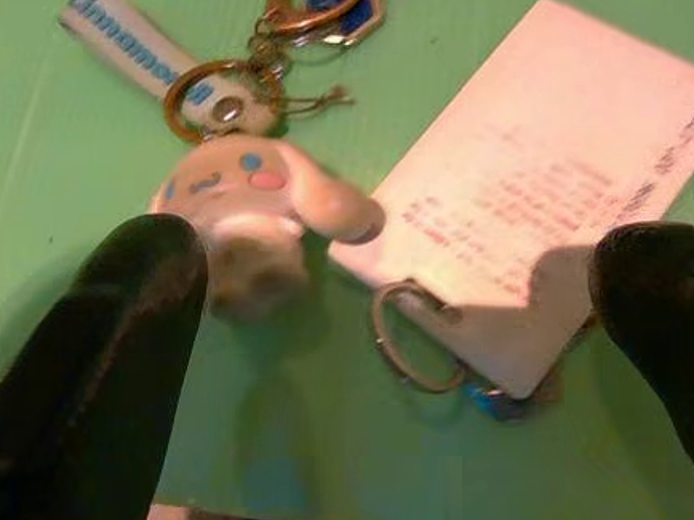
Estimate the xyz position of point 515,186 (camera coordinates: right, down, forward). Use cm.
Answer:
(3.6, -1.6, 13.5)

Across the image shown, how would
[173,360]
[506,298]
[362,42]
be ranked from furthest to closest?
[362,42], [506,298], [173,360]

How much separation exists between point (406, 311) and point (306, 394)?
0.028m

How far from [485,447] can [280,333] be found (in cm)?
4.9

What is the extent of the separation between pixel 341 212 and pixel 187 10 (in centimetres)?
8.9

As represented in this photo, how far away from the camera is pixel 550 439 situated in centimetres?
12.2

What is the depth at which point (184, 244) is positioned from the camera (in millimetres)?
96

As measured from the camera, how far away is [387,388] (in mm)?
134

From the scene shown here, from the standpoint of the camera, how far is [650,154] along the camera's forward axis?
0.131 metres

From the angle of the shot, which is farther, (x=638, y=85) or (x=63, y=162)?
(x=63, y=162)

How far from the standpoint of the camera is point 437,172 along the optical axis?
0.461ft

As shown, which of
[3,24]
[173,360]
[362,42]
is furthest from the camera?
[3,24]

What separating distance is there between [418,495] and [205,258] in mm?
62

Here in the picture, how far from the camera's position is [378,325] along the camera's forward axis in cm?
13.6

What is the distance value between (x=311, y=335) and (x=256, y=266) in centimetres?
2.1

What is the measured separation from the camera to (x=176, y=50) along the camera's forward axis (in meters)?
0.169

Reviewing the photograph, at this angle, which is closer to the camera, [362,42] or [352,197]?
[352,197]

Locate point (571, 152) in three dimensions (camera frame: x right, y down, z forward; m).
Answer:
(0.048, -0.023, 0.134)

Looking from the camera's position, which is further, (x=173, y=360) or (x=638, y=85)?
(x=638, y=85)

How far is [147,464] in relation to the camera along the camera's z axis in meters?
0.079

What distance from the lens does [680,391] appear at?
0.086 meters

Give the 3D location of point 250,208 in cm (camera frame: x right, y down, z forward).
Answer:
(-1.9, -1.0, 12.8)

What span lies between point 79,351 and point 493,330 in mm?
81
